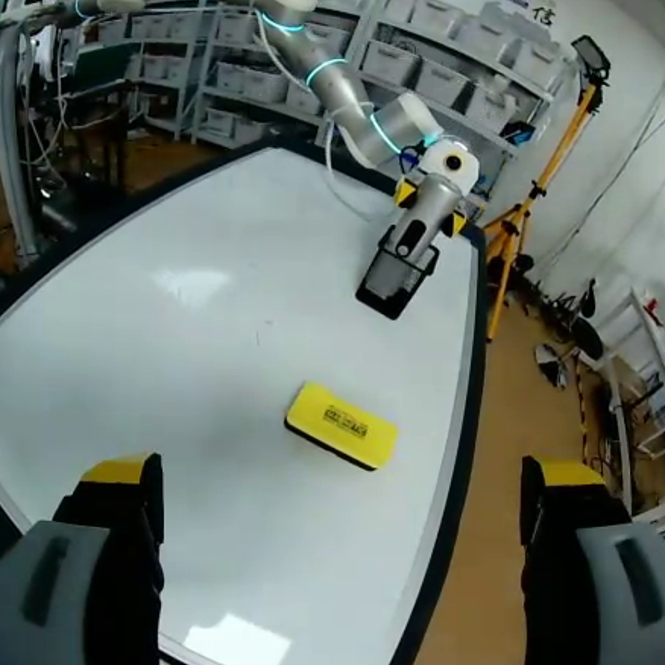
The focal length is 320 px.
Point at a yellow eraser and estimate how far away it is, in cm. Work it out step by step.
Pixel: (342, 425)
Endpoints: (293, 400), (391, 453)
Span in pixels = sqrt((391 - 293)**2 + (453 - 400)**2) = 111 px
Physical span ~ 11.1 cm
Depth = focal length * physical span / span in pixels = 320 * 11.1 / 111 = 32.0 cm
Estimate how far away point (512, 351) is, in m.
1.839
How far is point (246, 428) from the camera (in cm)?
29.2
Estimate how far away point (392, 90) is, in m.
1.525
